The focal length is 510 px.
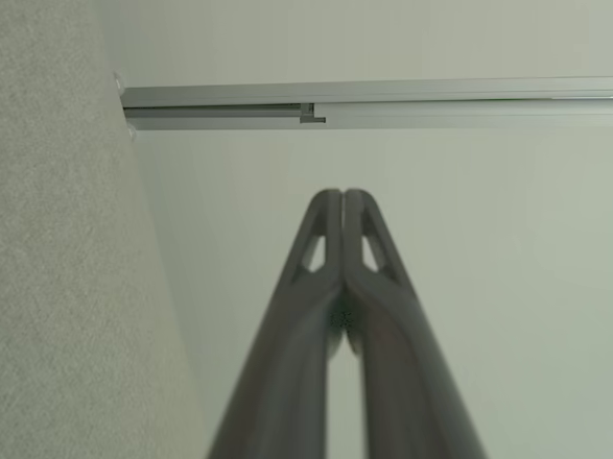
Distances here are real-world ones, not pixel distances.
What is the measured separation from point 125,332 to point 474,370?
0.748m

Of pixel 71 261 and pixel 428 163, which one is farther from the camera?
pixel 428 163

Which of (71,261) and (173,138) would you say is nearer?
(71,261)

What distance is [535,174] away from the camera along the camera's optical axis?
718 millimetres

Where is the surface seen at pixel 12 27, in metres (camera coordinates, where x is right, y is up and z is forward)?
(-0.146, 0.101, 0.256)

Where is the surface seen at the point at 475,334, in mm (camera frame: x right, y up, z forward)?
(300, -184, 907)

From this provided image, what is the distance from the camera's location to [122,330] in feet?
1.254

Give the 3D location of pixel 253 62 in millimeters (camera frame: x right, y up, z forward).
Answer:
(-67, 216, 648)

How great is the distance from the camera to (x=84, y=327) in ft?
1.063

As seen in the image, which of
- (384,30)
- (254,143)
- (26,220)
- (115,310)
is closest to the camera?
(26,220)

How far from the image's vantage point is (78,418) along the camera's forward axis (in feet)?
1.023

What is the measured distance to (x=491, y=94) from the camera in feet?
2.140

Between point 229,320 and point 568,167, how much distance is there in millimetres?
600

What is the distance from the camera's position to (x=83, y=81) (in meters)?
0.338

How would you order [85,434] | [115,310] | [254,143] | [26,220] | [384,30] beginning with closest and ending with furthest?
[26,220], [85,434], [115,310], [384,30], [254,143]

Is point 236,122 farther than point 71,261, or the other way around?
point 236,122

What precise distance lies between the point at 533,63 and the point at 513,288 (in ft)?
1.269

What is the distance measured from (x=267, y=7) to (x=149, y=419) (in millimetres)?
460

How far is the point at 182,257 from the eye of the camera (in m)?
0.844

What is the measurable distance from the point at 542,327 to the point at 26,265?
2.765 feet

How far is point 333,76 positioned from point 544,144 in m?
0.314

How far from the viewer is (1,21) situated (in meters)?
0.248

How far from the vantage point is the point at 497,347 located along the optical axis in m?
0.925
